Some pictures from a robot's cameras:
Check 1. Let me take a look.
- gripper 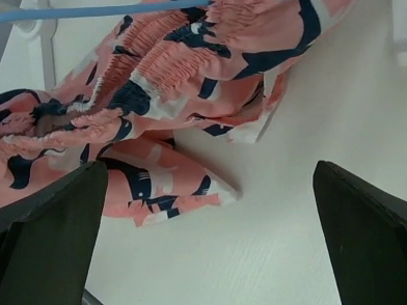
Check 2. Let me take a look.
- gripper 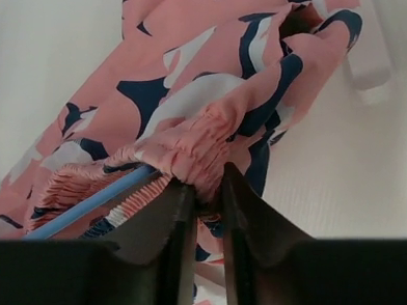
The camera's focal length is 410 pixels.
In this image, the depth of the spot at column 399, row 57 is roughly 31.1 cm.
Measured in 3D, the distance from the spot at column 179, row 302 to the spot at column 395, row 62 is 29.3 cm.
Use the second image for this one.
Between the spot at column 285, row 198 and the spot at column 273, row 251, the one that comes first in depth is the spot at column 273, row 251.
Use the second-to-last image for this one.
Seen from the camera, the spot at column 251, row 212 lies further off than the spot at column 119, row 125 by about 19.6 cm.
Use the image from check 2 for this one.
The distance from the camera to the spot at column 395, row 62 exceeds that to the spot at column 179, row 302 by 22.5 cm.
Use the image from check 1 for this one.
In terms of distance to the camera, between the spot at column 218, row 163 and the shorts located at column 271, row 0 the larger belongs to the spot at column 218, row 163.
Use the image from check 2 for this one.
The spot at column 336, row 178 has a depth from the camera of 33.8 cm.
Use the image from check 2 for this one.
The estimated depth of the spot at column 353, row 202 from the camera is 33.3 cm.
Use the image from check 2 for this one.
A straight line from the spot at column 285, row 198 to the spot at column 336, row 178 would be 4.8 cm long.
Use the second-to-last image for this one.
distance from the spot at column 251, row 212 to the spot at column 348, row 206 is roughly 31.3 cm
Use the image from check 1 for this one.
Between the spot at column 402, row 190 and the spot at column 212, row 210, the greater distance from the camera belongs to the spot at column 212, row 210.
